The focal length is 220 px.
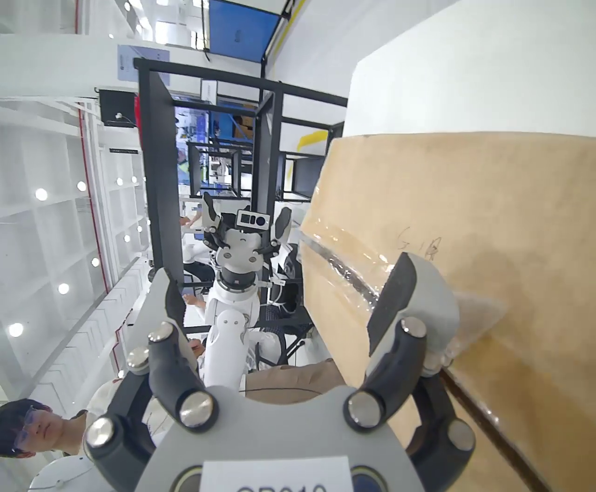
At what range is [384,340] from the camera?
0.251 feet

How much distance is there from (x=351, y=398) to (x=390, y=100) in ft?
1.642

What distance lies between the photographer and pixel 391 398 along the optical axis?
0.060 metres

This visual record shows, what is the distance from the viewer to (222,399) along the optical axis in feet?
0.202

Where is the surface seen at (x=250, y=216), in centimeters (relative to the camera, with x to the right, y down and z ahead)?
(-7.7, -5.2, 43.1)

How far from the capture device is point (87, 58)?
95.81 inches

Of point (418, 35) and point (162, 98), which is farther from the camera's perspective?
point (162, 98)

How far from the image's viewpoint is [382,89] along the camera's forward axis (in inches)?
16.78

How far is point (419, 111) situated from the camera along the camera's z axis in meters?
0.349

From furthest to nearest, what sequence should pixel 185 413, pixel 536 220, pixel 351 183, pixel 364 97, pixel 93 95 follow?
pixel 93 95, pixel 364 97, pixel 351 183, pixel 536 220, pixel 185 413

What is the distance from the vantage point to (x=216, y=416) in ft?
0.189

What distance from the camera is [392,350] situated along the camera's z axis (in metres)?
0.069

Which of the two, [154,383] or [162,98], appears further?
[162,98]

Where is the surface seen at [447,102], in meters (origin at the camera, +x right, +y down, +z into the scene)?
(0.223, -0.203, 0.300)

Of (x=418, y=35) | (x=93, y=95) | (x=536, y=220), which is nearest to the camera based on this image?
(x=536, y=220)

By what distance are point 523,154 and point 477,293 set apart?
2.85 inches

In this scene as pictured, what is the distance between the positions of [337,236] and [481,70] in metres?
0.281

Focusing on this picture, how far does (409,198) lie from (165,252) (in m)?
0.661

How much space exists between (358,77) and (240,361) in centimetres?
66.6

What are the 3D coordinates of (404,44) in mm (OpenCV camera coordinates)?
(201, -356, 368)

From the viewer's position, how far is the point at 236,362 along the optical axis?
1.392 feet

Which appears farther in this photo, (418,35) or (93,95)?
(93,95)

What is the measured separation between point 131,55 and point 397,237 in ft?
12.580
